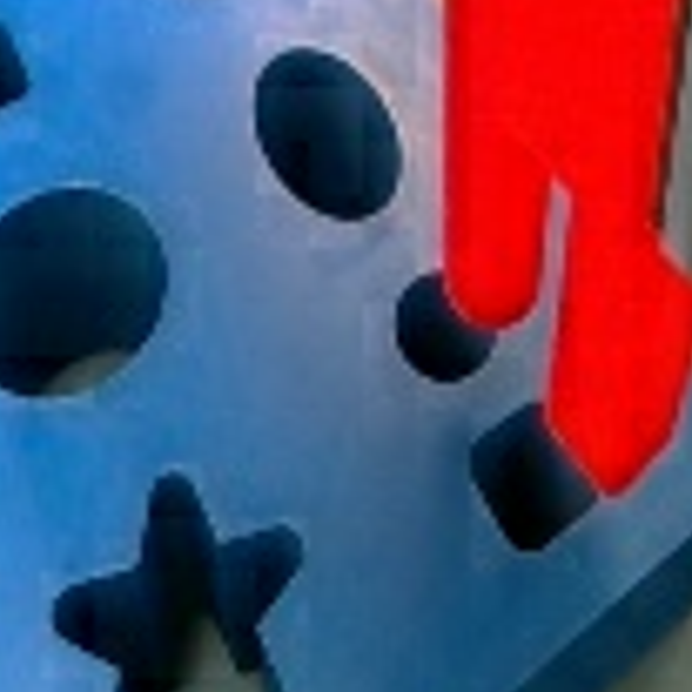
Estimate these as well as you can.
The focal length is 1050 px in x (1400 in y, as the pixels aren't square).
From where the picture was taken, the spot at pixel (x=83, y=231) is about 25.8 cm away.
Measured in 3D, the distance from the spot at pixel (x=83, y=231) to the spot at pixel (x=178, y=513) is 6.2 cm.
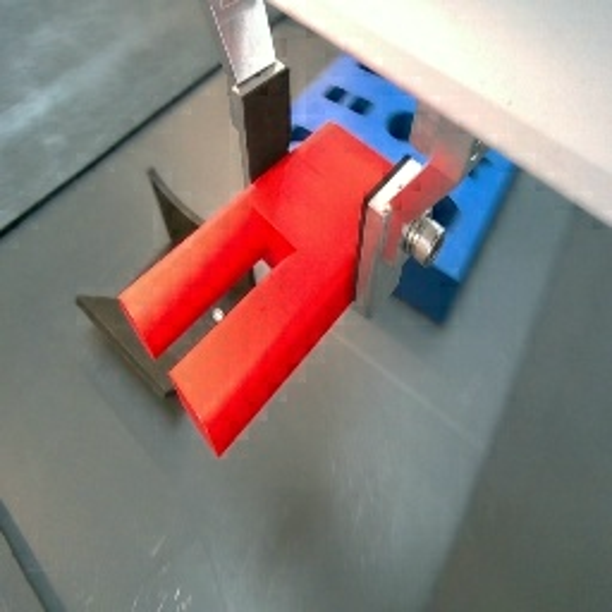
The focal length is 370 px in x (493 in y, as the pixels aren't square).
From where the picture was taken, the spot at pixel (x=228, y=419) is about 10.2 cm away.
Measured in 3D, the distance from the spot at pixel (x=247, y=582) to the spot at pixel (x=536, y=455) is 20.3 cm.
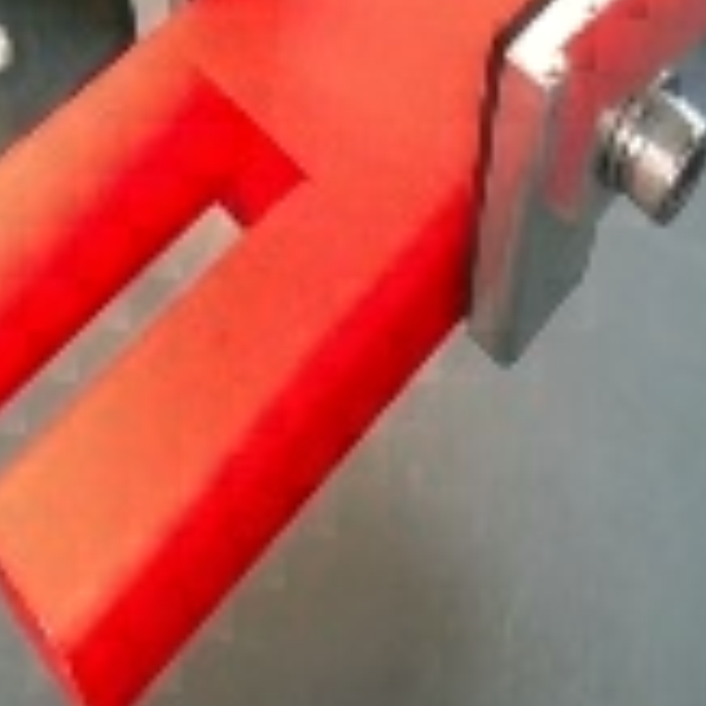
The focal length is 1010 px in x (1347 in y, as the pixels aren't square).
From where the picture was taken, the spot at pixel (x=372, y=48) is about 14.2 cm away.
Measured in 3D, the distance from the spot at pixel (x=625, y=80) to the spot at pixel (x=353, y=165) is 3.6 cm.
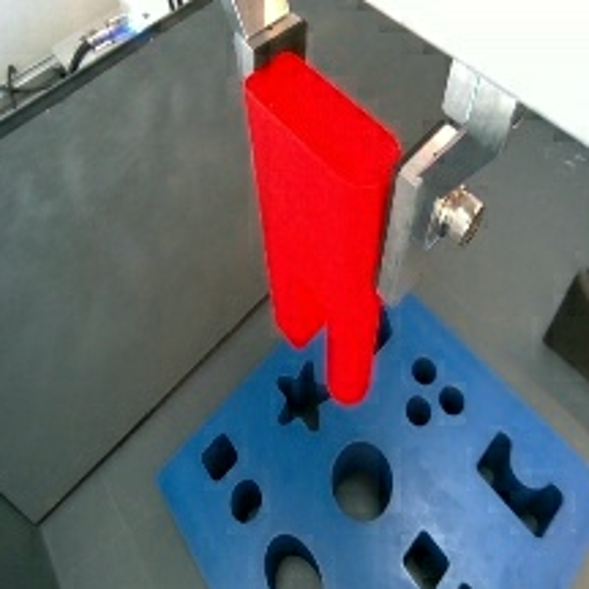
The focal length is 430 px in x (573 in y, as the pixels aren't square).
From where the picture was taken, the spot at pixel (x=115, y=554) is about 34.3 cm away.
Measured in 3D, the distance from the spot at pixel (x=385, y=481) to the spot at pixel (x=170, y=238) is 24.4 cm.
